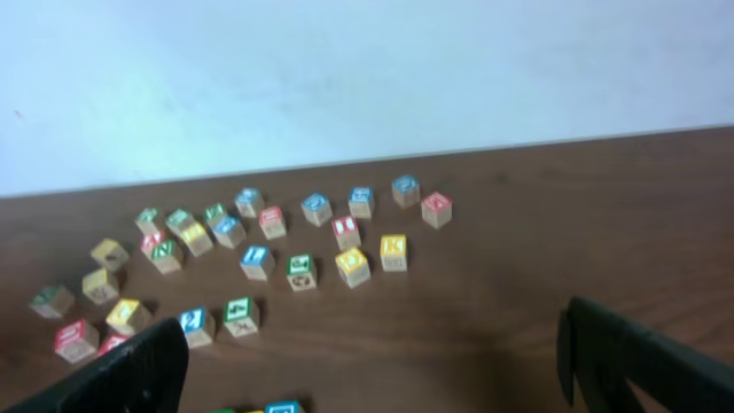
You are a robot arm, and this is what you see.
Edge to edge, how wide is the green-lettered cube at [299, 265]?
34 millimetres
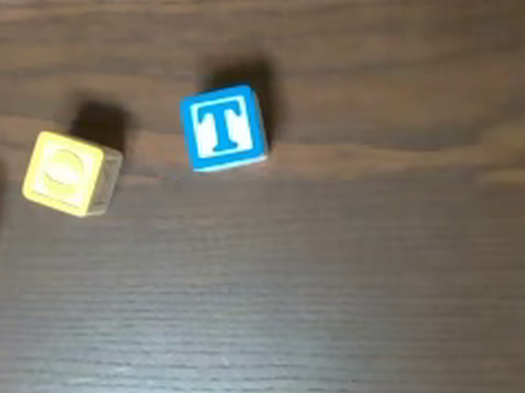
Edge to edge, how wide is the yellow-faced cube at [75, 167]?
35 millimetres
